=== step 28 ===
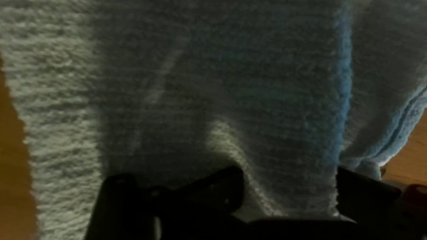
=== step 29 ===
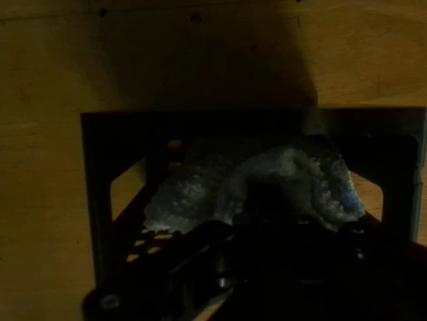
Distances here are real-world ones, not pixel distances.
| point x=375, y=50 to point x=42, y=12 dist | 250 mm. |
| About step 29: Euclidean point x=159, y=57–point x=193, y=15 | 40 mm. |
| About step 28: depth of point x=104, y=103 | 112 mm. |
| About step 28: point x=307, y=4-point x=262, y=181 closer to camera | Point x=307, y=4. |
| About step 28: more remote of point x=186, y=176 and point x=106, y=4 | Point x=186, y=176. |
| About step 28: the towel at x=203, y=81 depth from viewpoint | 115 mm. |
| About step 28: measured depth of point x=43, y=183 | 115 mm. |
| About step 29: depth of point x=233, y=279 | 124 mm. |
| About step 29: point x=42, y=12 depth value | 243 mm. |
